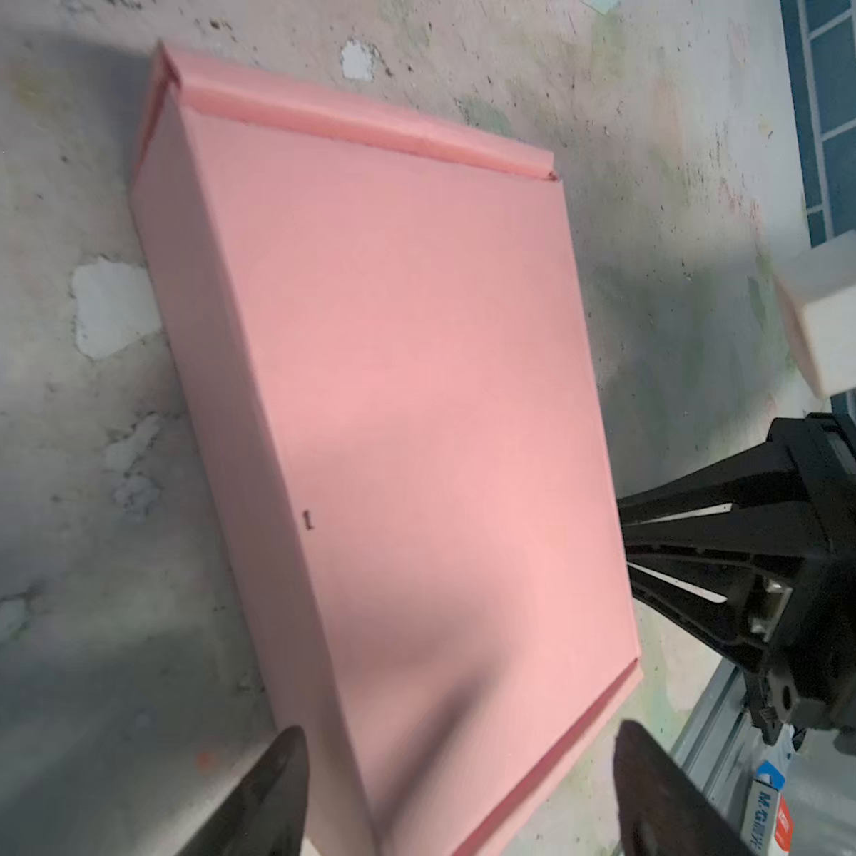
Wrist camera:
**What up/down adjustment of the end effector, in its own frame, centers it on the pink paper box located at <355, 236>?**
For the arm to point straight at the pink paper box located at <355, 236>, its up/down shift in the gripper's frame is 8.3 centimeters up.

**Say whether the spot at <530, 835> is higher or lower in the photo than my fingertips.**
In the photo, the spot at <530, 835> appears lower than the fingertips.

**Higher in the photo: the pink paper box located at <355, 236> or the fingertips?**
The pink paper box located at <355, 236> is higher in the photo.

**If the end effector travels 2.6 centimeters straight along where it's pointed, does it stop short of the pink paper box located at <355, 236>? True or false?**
true

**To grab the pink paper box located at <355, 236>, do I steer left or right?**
To line up with the pink paper box located at <355, 236>, the gripper must shift left.

